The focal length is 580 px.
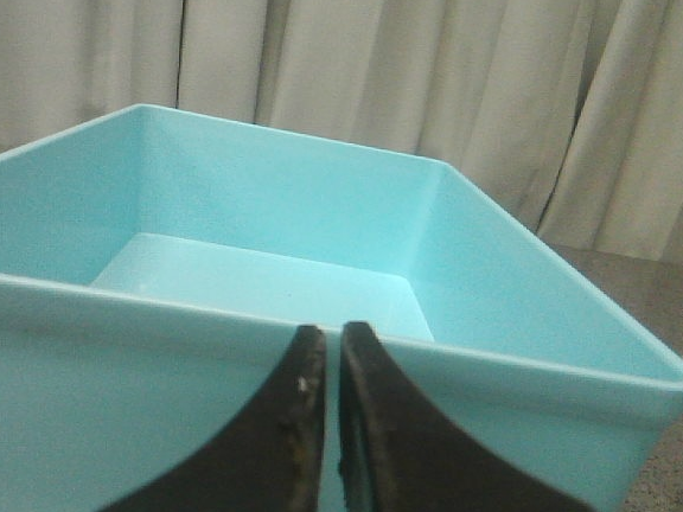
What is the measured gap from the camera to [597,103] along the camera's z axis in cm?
64.4

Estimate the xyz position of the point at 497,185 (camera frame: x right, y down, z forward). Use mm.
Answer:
(178, -81, 668)

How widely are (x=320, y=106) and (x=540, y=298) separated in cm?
42.7

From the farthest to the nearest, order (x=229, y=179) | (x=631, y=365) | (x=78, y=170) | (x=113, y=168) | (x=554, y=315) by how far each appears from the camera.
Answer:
1. (x=229, y=179)
2. (x=113, y=168)
3. (x=78, y=170)
4. (x=554, y=315)
5. (x=631, y=365)

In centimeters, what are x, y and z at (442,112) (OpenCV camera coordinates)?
(11.6, -16.6, 66.7)

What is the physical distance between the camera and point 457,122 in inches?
26.37

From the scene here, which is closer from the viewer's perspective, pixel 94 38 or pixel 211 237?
pixel 211 237

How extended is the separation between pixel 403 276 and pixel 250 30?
0.305 m

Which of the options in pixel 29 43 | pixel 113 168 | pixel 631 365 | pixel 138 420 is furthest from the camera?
pixel 29 43

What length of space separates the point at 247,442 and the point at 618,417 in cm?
12.8

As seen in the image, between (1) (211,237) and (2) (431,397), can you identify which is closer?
(2) (431,397)

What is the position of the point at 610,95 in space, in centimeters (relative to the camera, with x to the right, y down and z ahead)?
(29.3, -17.6, 64.1)

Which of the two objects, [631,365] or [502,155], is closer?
[631,365]

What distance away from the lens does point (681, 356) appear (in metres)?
0.463

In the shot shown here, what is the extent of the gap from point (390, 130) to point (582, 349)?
470 mm

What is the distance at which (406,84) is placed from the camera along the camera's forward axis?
2.085 ft

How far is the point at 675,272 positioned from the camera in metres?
0.705

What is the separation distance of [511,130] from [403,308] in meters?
0.310

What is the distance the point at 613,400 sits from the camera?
0.159m

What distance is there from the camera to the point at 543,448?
0.168m

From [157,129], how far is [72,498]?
1.012 ft

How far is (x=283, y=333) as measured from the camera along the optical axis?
0.484 ft

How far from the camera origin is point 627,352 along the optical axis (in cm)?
19.4
